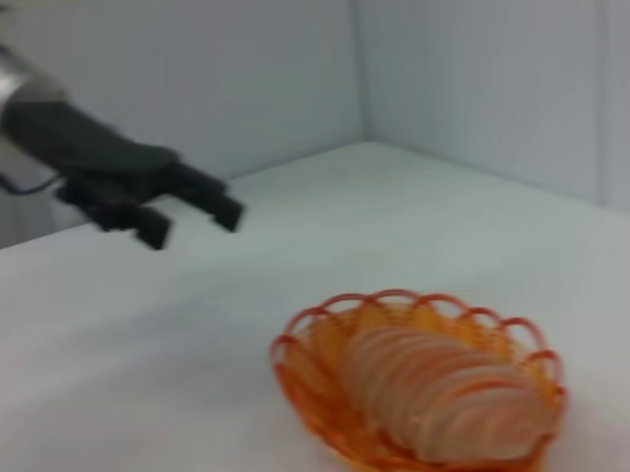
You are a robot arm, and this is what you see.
> How much distance lies between the bread @ (x=445, y=395) and the basket @ (x=318, y=386), point to point, in mm? A rough figure will do.
118 mm
> checking depth order, the surface at (x=224, y=321) or the bread @ (x=445, y=395) nearer the camera?
Going with the bread @ (x=445, y=395).
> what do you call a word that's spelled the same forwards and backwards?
it's called a palindrome.
> How far away from the viewer does the surface at (x=257, y=130) sit, in mm? A rough figure will do.
968 mm from the camera.
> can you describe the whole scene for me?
an orange basket with a looped rim sits on a plain white surface, with what looks like a sliced loaf inside it. a dark, blurry gripper reaches in from the left, and there are pale grey walls behind.
> distance from camera to the basket @ (x=318, y=386), in mm? A rough figure will do.
The depth is 461 mm.
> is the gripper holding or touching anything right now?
no, nothing
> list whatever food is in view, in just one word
bread
